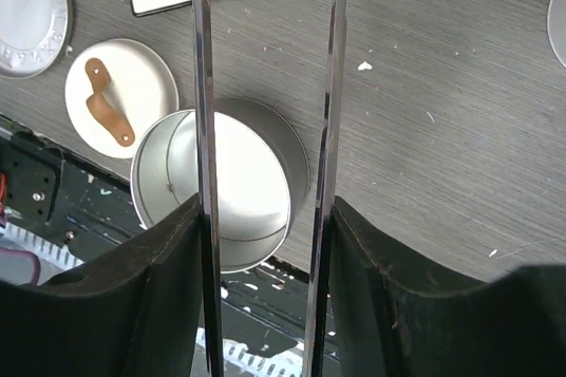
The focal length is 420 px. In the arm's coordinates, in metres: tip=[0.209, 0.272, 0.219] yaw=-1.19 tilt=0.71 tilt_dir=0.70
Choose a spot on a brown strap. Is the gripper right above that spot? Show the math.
Brown strap: pixel (108, 117)
Spot straight below the gripper: (337, 125)
Gap right in the image ≈ -0.193 m
Gap up in the image ≈ 0.006 m
Image right, in the arm's axes = (cos(yaw), sin(yaw)) = (cos(-1.19), sin(-1.19)) = (0.372, -0.928)
Image up, in the arm's axes = (-sin(yaw), cos(yaw)) = (0.928, 0.372)
Move = gap right × image right + gap up × image up = -0.193 × (0.372, -0.928) + 0.006 × (0.928, 0.372) = (-0.066, 0.181) m
New position = tip + move = (0.209, 0.272) + (-0.066, 0.181) = (0.143, 0.453) m
Distance to move = √((-0.066)² + 0.181²) = 0.193 m
Lined up (within 0.02 m)? 0.193 ≥ 0.02, so no
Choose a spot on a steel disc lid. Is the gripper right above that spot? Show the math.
Steel disc lid: pixel (10, 3)
Spot straight below the gripper: (337, 125)
Gap right in the image ≈ -0.319 m
Gap up in the image ≈ 0.110 m
Image right, in the arm's axes = (cos(yaw), sin(yaw)) = (cos(-1.19), sin(-1.19)) = (0.372, -0.928)
Image up, in the arm's axes = (-sin(yaw), cos(yaw)) = (0.928, 0.372)
Move = gap right × image right + gap up × image up = -0.319 × (0.372, -0.928) + 0.110 × (0.928, 0.372) = (-0.017, 0.337) m
New position = tip + move = (0.209, 0.272) + (-0.017, 0.337) = (0.192, 0.609) m
Distance to move = √((-0.017)² + 0.337²) = 0.337 m
Lined up (within 0.02 m)? 0.337 ≥ 0.02, so no
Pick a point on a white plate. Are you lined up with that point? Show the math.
White plate: pixel (144, 91)
Spot straight below the gripper: (337, 125)
Gap right in the image ≈ -0.165 m
Gap up in the image ≈ 0.028 m
Image right, in the arm's axes = (cos(yaw), sin(yaw)) = (cos(-1.19), sin(-1.19)) = (0.372, -0.928)
Image up, in the arm's axes = (-sin(yaw), cos(yaw)) = (0.928, 0.372)
Move = gap right × image right + gap up × image up = -0.165 × (0.372, -0.928) + 0.028 × (0.928, 0.372) = (-0.035, 0.164) m
New position = tip + move = (0.209, 0.272) + (-0.035, 0.164) = (0.174, 0.436) m
Distance to move = √((-0.035)² + 0.164²) = 0.168 m
Lined up (within 0.02 m)? 0.168 ≥ 0.02, so no
